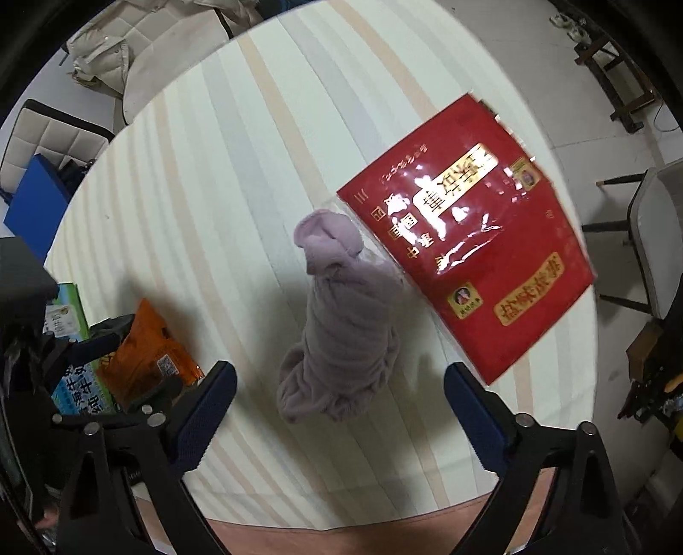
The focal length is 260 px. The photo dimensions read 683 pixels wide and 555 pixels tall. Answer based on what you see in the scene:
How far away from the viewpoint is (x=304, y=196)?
0.14 m

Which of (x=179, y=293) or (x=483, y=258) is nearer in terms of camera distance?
(x=483, y=258)

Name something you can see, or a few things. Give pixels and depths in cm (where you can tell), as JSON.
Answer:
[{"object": "grey chair", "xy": [658, 238]}, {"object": "orange bag", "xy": [144, 349], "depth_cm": 13.9}, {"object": "rolled lilac sock", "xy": [345, 324], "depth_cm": 11.3}, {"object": "cream padded chair", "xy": [141, 56]}, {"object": "red packet", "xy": [469, 255], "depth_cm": 13.1}]

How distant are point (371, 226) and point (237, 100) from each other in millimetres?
134

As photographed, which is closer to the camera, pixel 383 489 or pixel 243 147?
pixel 243 147

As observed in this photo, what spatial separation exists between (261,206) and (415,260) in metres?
0.09

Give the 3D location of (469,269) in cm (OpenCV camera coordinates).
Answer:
(7.1, -1.1, 13.2)

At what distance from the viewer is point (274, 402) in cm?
16.6

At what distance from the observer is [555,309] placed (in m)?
0.13

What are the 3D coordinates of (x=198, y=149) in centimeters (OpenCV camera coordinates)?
(-10.1, -9.9, 14.5)

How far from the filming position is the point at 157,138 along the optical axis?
14.9cm

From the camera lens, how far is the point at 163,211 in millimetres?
155

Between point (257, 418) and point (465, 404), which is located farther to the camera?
point (257, 418)

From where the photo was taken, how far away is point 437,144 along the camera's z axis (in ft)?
0.41

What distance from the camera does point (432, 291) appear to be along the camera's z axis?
0.14 meters

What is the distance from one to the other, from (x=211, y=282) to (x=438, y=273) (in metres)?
0.14

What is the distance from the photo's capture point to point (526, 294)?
129mm

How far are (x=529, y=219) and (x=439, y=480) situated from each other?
197 mm
